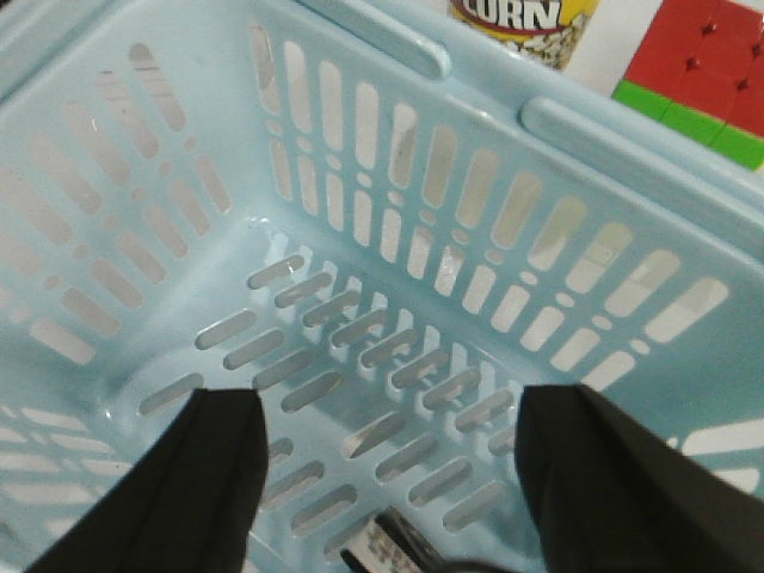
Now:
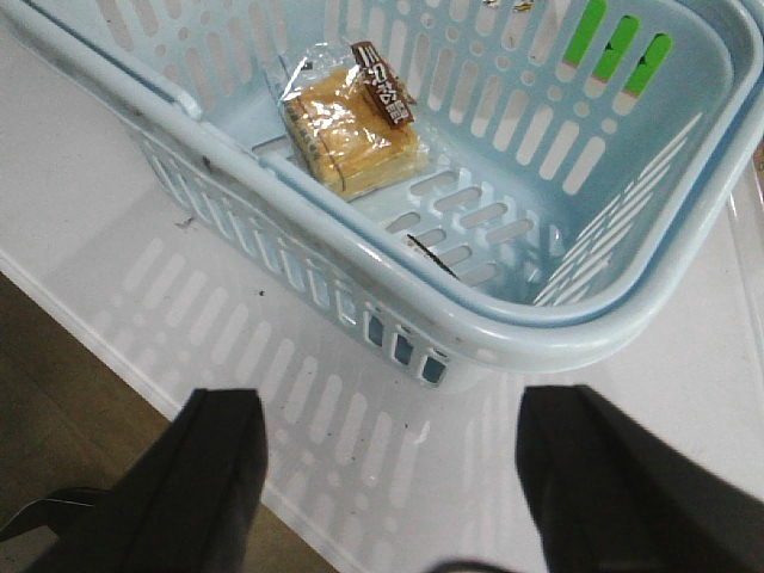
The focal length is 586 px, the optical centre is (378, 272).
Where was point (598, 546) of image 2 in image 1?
on the gripper
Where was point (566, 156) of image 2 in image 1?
[584, 357]
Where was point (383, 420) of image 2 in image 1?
out of view
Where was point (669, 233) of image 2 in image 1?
out of view
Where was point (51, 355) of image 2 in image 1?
hidden
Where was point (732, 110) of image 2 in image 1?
out of view
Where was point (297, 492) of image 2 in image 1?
out of view
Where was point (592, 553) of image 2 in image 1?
on the gripper
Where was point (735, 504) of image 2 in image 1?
on the gripper
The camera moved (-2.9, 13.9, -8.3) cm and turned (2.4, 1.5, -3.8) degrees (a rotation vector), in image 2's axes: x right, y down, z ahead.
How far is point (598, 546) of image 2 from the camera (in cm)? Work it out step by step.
In image 1: it moves with the camera, so can't triangulate
Depth ≈ 7.4 cm
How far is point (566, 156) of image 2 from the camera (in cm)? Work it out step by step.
In image 1: (584, 357)
Lens distortion: small
Corrected for the turn = (584, 357) rotated by (-2.4, -1.5, 3.8) degrees = (562, 394)
Shift in y = 394 − 156 = 238 px
Pixels from centre = 394 − 272 = 122 px
Depth = (focal length × move down − pixels from centre × move ahead) ÷ shift = (586 × 13.9 − 122 × (-8.3)) ÷ 238 = (8145.4 − (-1012.6)) ÷ 238 = 9158 ÷ 238 = 38.5 cm
